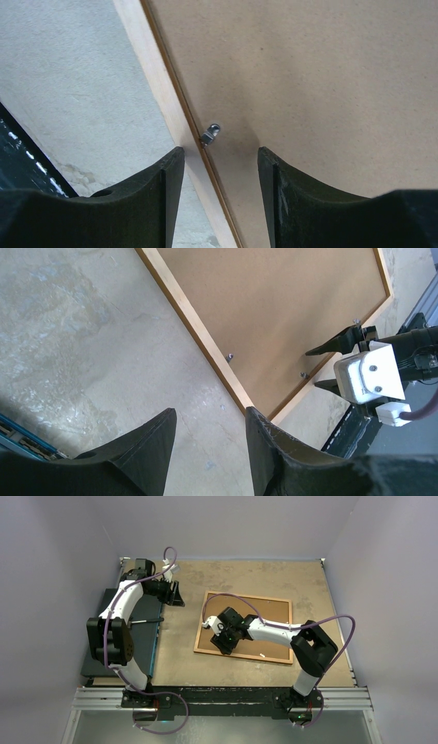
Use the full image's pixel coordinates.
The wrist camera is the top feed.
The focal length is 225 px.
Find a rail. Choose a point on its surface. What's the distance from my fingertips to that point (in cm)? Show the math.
Where the fingertips would meet: pixel (220, 150), depth ≈ 15.0 cm
Rail: pixel (155, 87), depth ≈ 13.8 cm
Forward = object depth - fingertip depth = 13.8 - 15.0 = -1.2 cm
Right of the fingertips ≈ -4.0 cm
Down from the fingertips ≈ -4.0 cm
Straight-line distance = sqrt(forward^2 + right^2 + down^2) = sqrt((-1.2)^2 + (-4.0)^2 + (-4.0)^2) = 5.8 cm
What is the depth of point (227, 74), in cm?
14.4
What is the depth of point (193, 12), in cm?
13.0
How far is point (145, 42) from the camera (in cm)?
12.7
